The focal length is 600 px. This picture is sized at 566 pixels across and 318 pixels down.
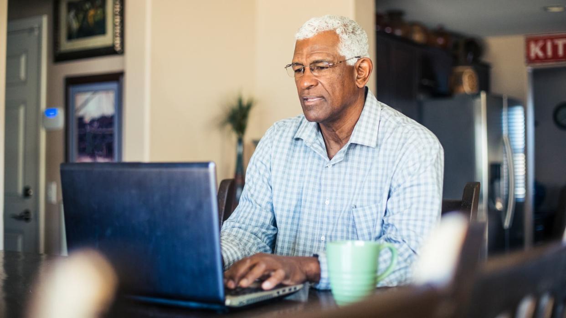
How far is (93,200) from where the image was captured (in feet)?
3.08

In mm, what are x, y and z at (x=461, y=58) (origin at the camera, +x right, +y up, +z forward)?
(1764, 1001, 5945)

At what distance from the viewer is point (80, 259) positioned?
3.29 feet

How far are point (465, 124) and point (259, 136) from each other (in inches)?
67.9

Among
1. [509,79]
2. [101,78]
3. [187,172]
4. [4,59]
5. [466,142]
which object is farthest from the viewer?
[509,79]

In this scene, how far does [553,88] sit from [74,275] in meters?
6.91

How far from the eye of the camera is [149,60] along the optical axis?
3.49 meters

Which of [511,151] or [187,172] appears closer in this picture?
[187,172]

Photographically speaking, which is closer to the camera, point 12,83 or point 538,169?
point 12,83

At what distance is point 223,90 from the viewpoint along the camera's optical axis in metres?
4.05

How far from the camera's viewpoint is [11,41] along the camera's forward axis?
165 inches

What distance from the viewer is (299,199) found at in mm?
1532

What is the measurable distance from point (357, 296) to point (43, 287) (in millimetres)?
608

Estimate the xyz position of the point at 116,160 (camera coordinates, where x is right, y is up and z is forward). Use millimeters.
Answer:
(-1011, -11, 3650)

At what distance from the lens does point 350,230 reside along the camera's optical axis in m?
1.45

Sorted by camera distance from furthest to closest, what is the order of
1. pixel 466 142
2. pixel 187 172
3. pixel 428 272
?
pixel 466 142, pixel 187 172, pixel 428 272

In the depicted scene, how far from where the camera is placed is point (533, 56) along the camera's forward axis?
15.5 feet

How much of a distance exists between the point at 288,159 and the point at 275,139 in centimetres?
9

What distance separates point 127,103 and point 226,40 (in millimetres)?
901

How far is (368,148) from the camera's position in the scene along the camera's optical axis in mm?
1478

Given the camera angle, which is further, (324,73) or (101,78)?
(101,78)

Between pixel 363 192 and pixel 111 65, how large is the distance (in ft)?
8.73

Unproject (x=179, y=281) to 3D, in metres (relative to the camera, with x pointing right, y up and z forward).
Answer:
(-0.15, -0.18, 0.87)
